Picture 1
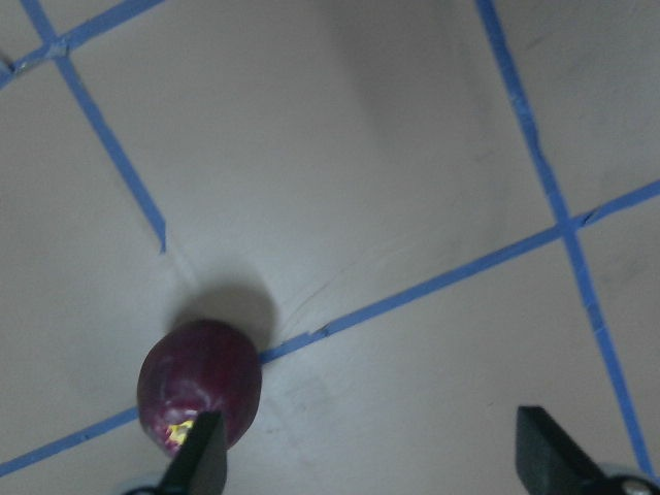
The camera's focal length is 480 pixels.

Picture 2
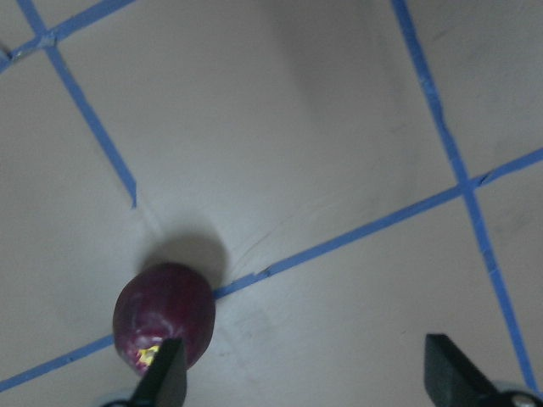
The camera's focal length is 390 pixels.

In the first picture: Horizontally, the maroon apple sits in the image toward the left.
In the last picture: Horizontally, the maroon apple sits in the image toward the left.
